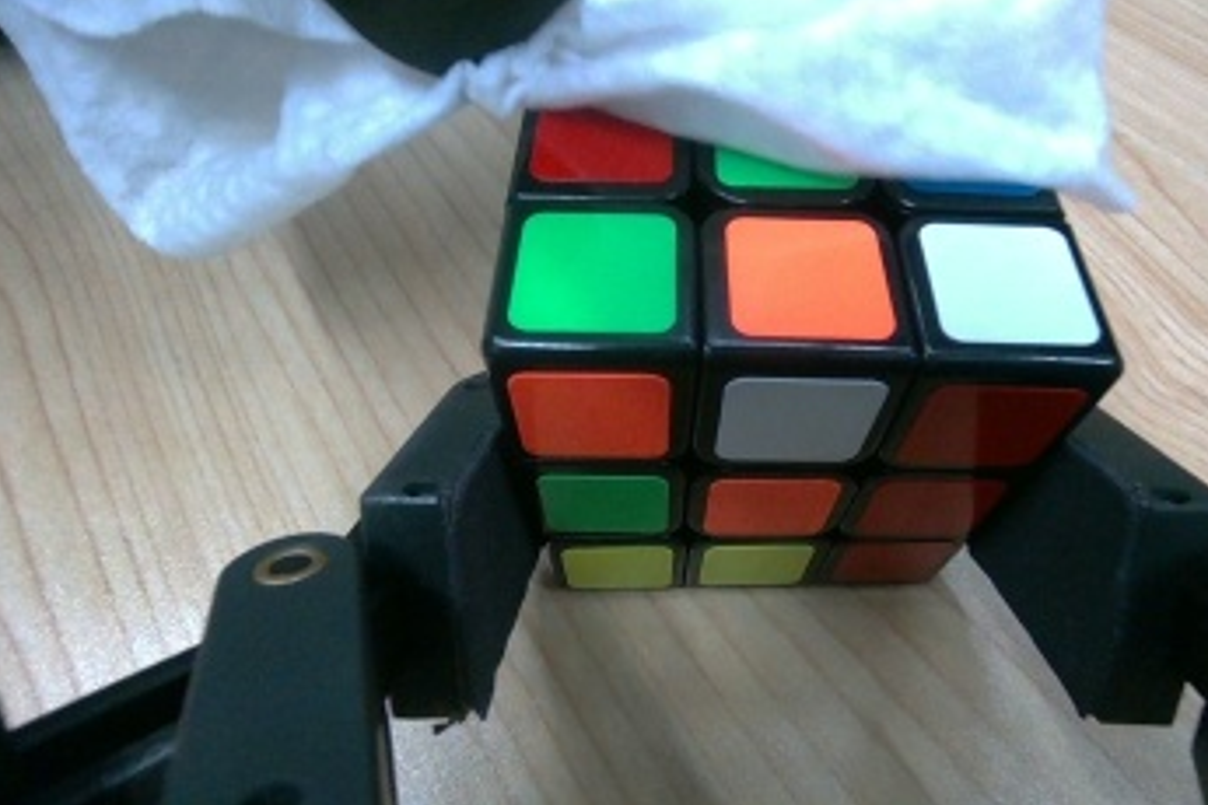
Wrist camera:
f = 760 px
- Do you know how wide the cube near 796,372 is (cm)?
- 5.1 cm or so.
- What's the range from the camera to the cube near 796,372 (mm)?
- I'd say 60 mm.
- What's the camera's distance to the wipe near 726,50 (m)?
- Maybe 0.062 m.
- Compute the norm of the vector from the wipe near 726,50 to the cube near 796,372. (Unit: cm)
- It comes to 2.7 cm.
